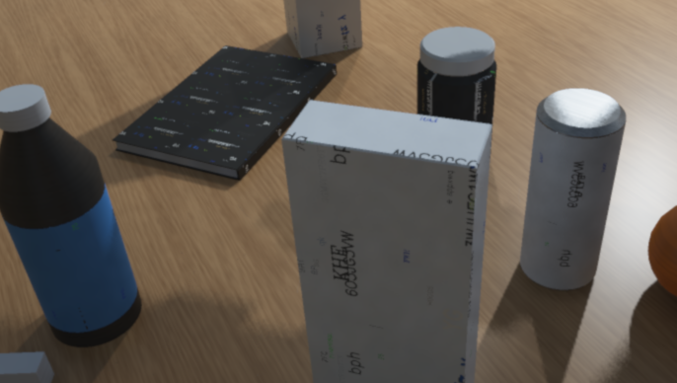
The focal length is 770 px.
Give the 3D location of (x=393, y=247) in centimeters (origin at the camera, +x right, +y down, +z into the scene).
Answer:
(2.7, 2.7, 37.0)

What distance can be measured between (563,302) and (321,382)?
0.178m

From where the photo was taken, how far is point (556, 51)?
79.8cm

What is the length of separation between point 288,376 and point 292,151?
0.187 m

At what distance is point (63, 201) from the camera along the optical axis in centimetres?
44.6

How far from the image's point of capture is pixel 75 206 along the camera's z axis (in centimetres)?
45.3

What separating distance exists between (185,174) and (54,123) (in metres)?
0.220

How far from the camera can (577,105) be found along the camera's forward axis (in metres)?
0.466

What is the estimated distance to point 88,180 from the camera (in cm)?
45.6

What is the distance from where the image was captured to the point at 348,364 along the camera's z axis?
1.436 feet

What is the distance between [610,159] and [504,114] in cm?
25.4

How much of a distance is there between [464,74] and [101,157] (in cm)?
33.6

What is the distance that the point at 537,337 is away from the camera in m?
0.496

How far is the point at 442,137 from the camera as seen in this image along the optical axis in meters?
0.344

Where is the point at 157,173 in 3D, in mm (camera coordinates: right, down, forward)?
(-158, -16, 669)

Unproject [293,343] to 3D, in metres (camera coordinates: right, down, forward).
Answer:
(-0.030, 0.100, 0.506)

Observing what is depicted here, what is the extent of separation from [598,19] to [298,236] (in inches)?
23.52

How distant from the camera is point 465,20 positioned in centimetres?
86.9
